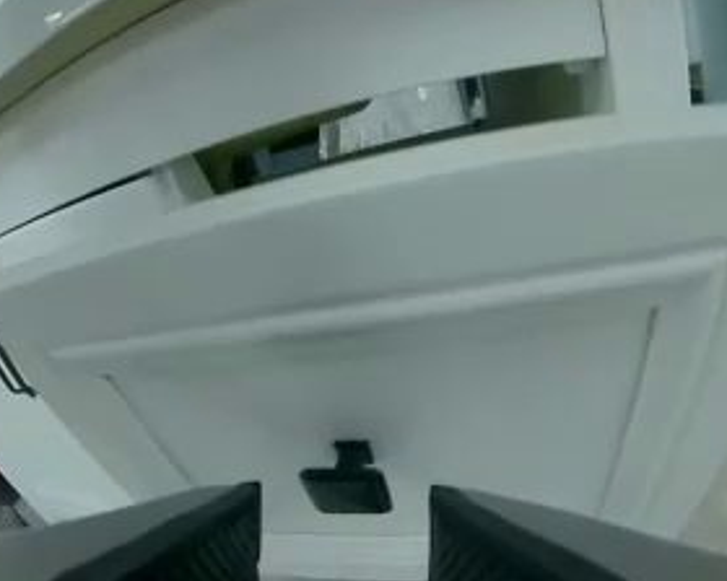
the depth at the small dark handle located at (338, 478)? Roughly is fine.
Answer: Its depth is about 12 centimeters.
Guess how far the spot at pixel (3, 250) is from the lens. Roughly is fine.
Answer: Depth: 29 centimeters.
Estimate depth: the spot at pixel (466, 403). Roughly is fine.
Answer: Roughly 12 centimeters.
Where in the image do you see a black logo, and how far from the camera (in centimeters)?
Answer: I can't spot any black logo.
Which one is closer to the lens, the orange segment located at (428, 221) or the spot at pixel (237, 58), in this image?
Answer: I can't answer that: there isn't an orange segment in the photo.
